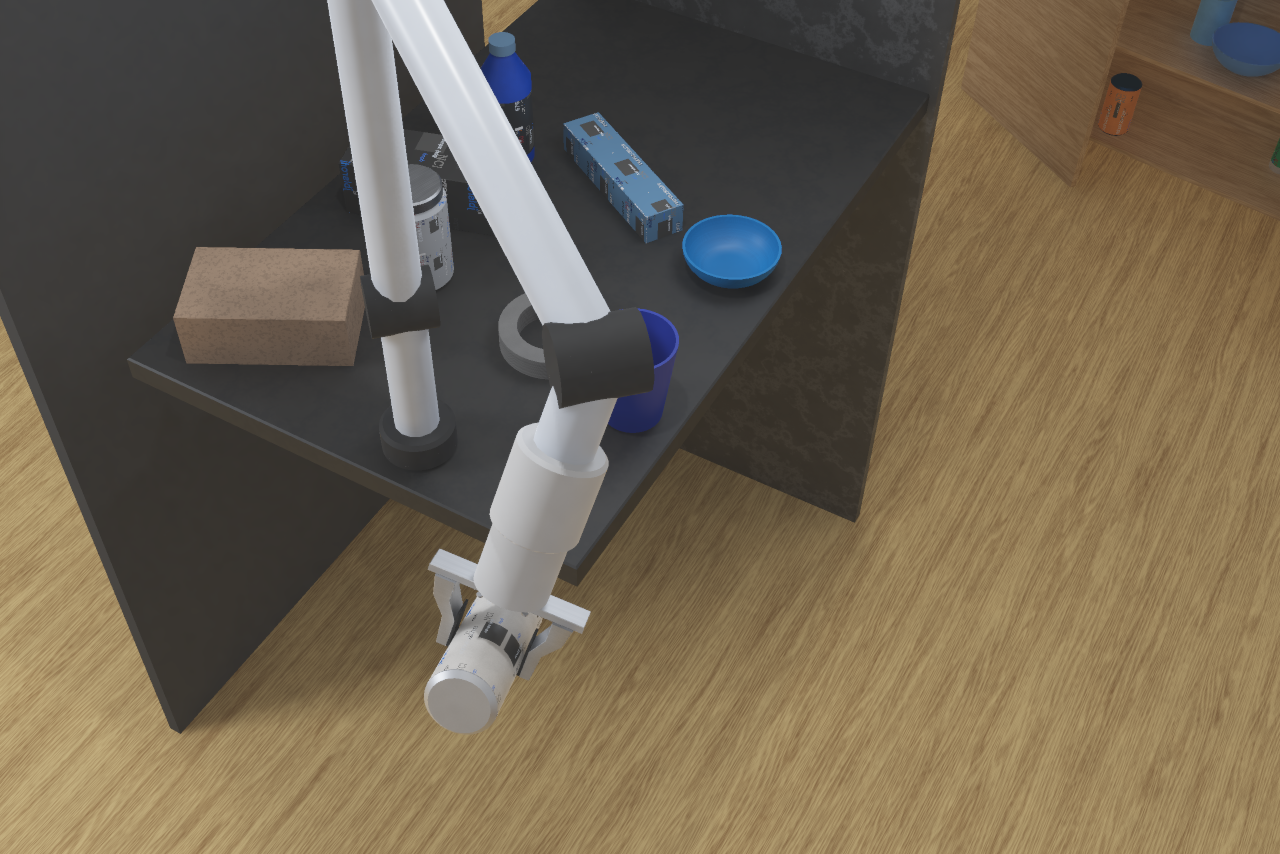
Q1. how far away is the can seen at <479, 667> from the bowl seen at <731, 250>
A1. About 0.77m.

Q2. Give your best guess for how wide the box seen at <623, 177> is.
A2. About 0.06m.

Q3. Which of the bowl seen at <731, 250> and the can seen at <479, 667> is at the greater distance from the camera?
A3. The bowl.

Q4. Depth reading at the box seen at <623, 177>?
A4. About 1.69m.

